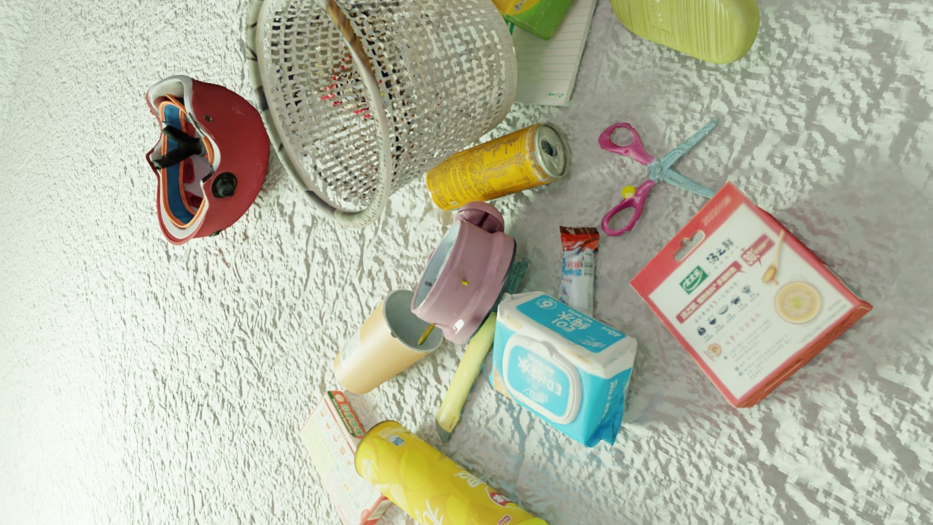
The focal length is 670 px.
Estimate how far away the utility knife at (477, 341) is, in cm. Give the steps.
Opposite edges: (517, 261), (439, 436)
Actual span across the line of sight: about 19.5 cm
Span in pixels = sqrt((517 - 439)^2 + (436 - 261)^2) = 192 px
Distance = focal length * actual span / span in pixels = 670 * 19.5 / 192 = 68.0 cm
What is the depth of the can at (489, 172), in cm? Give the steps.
Opposite edges: (429, 191), (567, 145)
Actual span across the line of sight: about 14.7 cm
Span in pixels = sqrt((567 - 429)^2 + (191 - 145)^2) = 145 px
Distance = focal length * actual span / span in pixels = 670 * 14.7 / 145 = 67.9 cm
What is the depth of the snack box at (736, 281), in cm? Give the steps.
Opposite edges: (680, 228), (811, 359)
Actual span across the line of sight: about 13.9 cm
Span in pixels = sqrt((811 - 680)^2 + (359 - 228)^2) = 185 px
Distance = focal length * actual span / span in pixels = 670 * 13.9 / 185 = 50.3 cm
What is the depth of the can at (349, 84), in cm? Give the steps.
Opposite edges: (333, 54), (363, 119)
Actual span across the line of sight: about 8.9 cm
Span in pixels = sqrt((363 - 333)^2 + (119 - 54)^2) = 72 px
Distance = focal length * actual span / span in pixels = 670 * 8.9 / 72 = 82.8 cm
